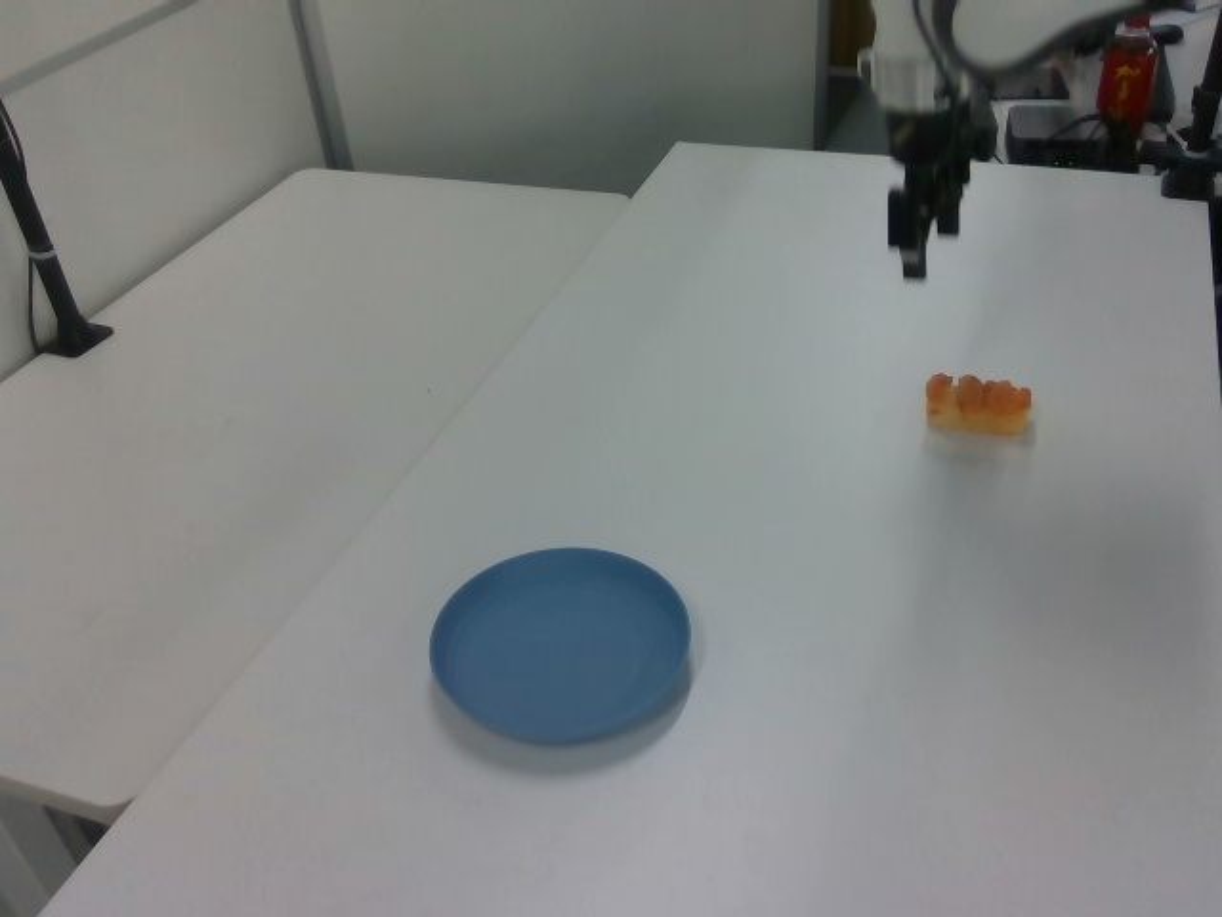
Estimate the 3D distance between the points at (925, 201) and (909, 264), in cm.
6.0
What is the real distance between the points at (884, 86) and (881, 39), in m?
0.042
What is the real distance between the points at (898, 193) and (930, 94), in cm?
9.0
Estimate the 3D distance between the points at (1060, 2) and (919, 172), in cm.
23.3
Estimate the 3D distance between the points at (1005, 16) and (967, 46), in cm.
3.7
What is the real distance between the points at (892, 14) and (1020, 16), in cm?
15.4
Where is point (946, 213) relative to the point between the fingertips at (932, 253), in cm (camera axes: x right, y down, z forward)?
1.8, -4.3, 1.6
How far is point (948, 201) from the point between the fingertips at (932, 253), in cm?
5.6
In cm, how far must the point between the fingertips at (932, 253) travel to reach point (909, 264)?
5.8
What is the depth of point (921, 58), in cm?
100.1
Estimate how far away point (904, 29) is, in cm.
99.5
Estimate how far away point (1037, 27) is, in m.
0.868
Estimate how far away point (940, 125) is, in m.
1.042
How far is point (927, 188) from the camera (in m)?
1.079
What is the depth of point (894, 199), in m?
1.064
